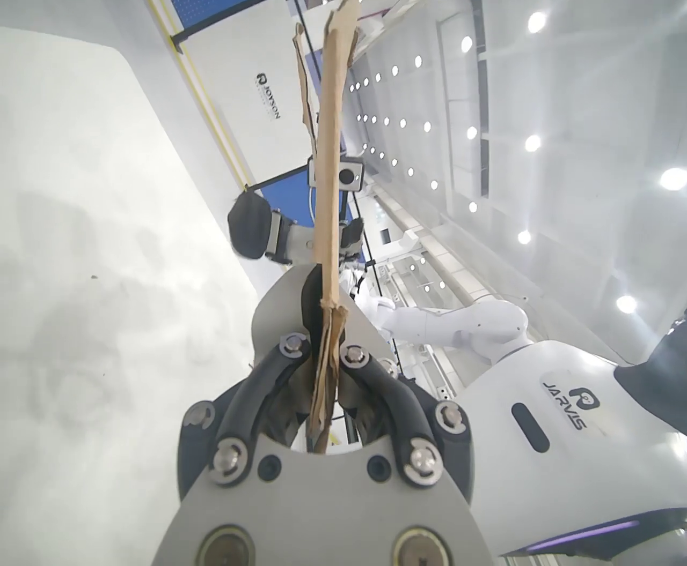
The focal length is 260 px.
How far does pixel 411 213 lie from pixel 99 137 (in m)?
6.942

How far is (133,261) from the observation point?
1.090 feet

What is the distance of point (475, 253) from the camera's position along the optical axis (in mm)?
5113

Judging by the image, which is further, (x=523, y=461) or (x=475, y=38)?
(x=475, y=38)

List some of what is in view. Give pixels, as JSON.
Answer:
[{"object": "flattened brown carton", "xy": [327, 159]}]

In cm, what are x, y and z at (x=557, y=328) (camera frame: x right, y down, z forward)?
(364.1, 64.8, 389.0)

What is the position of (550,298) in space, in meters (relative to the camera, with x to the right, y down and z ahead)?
(3.596, 0.167, 3.984)

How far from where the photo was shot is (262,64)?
2.280 m

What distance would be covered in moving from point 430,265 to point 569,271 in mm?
2837

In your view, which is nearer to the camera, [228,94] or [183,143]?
[183,143]

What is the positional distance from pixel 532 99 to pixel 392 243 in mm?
3828

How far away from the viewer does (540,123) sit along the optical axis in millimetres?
3036

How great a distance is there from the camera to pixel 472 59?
3.472m

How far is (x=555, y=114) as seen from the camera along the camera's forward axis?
2818 mm

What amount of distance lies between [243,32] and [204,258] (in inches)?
109.37

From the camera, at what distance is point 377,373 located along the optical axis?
8.0cm

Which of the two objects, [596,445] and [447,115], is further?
[447,115]

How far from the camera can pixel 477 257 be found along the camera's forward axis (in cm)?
510.6
